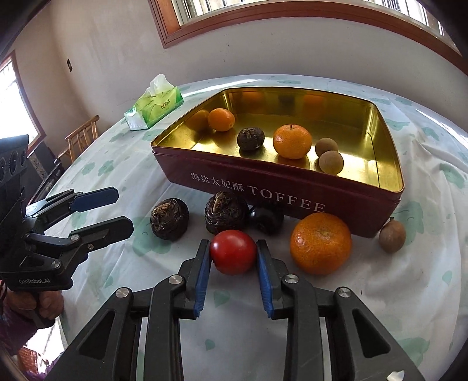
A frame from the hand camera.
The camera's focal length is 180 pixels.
Q1. If the aim is to nudge the orange at x=321, y=243 so it ends up nearer the dark brown fruit at x=169, y=216, should the gripper contact the orange at x=321, y=243 on its right or left side from the camera's perspective?
A1. Right

Q2. Using a camera frame where z increases straight out from the lens, is the z value of the orange at x=321, y=243 larger than that of the dark brown fruit at x=169, y=216?
A2. No

Q3. If I tell someone standing where the camera is to look left of the dark brown fruit at x=169, y=216 to find the orange at x=321, y=243, is that correct advice?
A3. No

Q4. Sliding the small round brown rough-skinned fruit at x=330, y=161 straight sideways out of the frame, which way is the longer trip, left or right?
A4. Left

Q5. Suppose the robot picks up the small round brown rough-skinned fruit at x=330, y=161, then the red tomato at x=233, y=250. Which way does its hand move between the picks, right or left?
A5. Left

